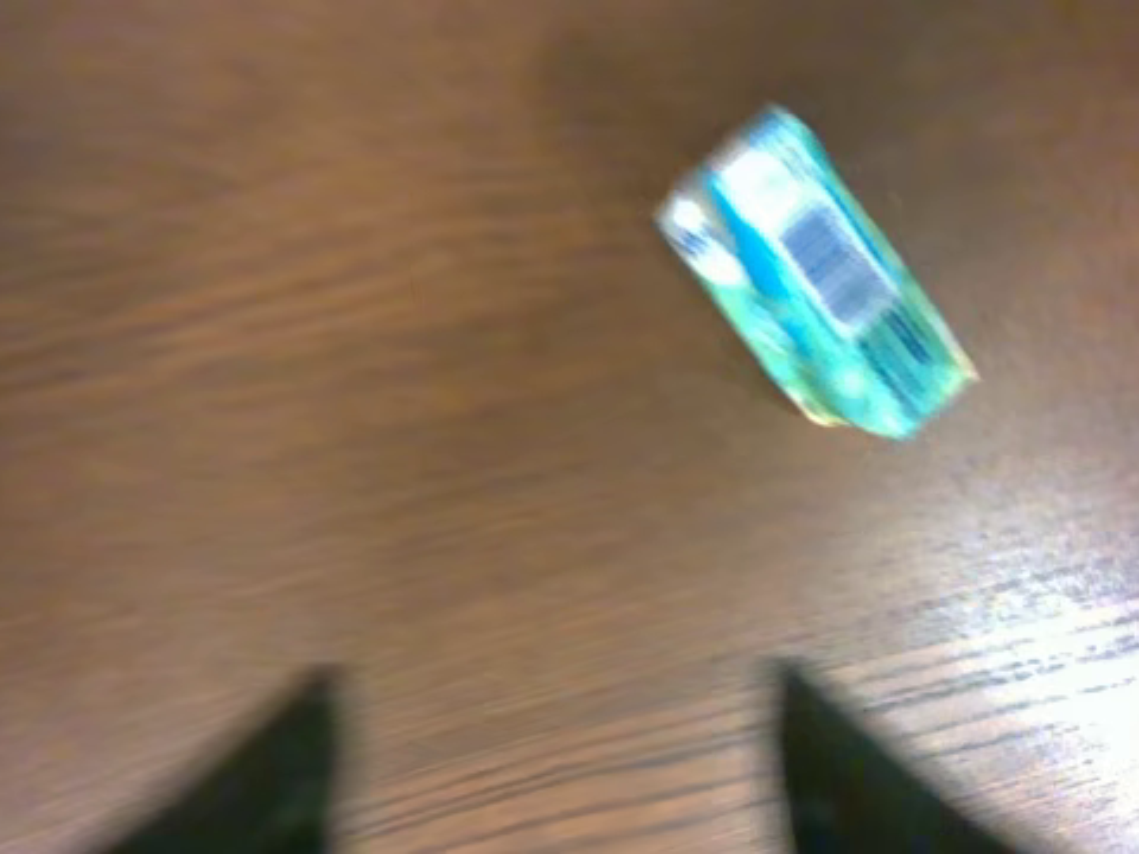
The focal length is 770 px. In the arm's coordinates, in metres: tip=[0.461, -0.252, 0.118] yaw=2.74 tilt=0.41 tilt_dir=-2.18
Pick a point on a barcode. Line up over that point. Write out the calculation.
Barcode: at (853, 288)
Going straight down, the gripper lands at: (518, 524)
Error right in the picture ≈ 0.071 m
Error up in the picture ≈ 0.061 m
Picture right, in the arm's axes = (cos(yaw), sin(yaw)) = (cos(2.74), sin(2.74)) = (-0.920, 0.391)
Picture up, in the arm's axes = (-sin(yaw), cos(yaw)) = (-0.391, -0.920)
Move = error right × picture right + error up × picture up = 0.071 × (-0.920, 0.391) + 0.061 × (-0.391, -0.920) = (-0.089, -0.028) m
New position = tip + move = (0.461, -0.252) + (-0.089, -0.028) = (0.372, -0.280) m
Length of the move = √((-0.089)² + (-0.028)²) = 0.093 m
Already lined up (within 0.02 m)? 0.093 ≥ 0.02, so no
